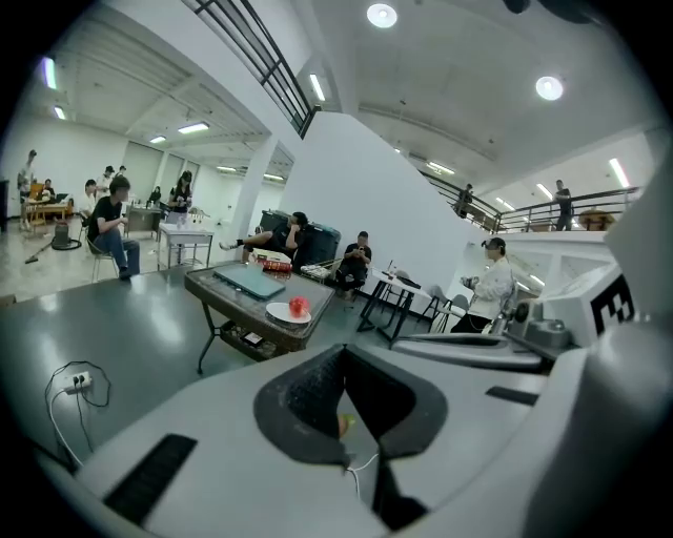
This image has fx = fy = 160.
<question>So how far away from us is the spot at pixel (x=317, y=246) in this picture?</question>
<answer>Approximately 2.43 m.</answer>
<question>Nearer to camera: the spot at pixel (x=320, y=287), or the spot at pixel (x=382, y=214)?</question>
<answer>The spot at pixel (x=320, y=287).</answer>
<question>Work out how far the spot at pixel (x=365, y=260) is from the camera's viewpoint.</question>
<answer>Approximately 2.79 m.</answer>
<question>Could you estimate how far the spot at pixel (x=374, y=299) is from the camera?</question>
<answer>Approximately 1.83 m.</answer>
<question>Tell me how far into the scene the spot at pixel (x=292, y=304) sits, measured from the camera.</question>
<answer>Approximately 0.58 m.</answer>
